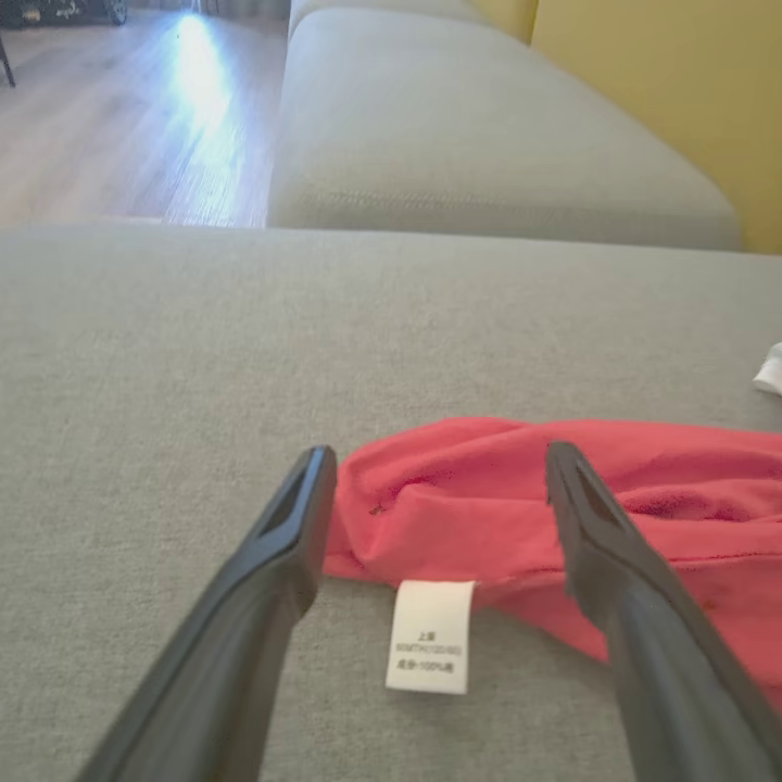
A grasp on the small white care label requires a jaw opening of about 0.023 m.
